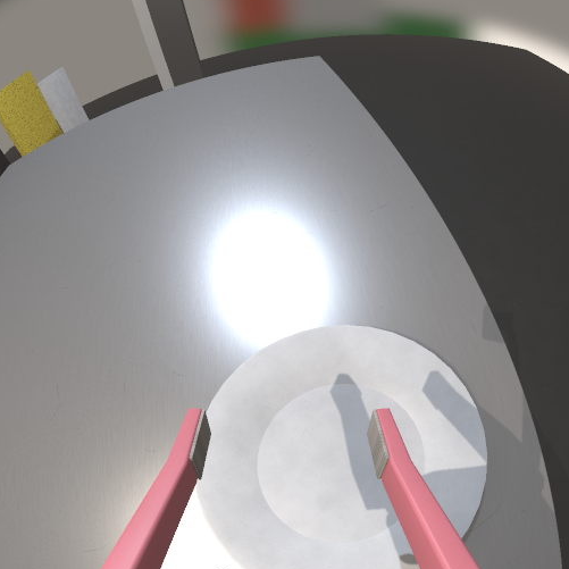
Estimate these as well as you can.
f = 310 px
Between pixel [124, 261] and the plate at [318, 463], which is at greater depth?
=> pixel [124, 261]
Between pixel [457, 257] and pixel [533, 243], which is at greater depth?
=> pixel [533, 243]
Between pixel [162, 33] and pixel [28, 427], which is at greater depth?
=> pixel [162, 33]
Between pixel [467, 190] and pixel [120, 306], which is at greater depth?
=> pixel [467, 190]
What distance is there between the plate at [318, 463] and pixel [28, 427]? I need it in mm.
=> 326
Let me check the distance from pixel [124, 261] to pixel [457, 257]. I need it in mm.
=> 392
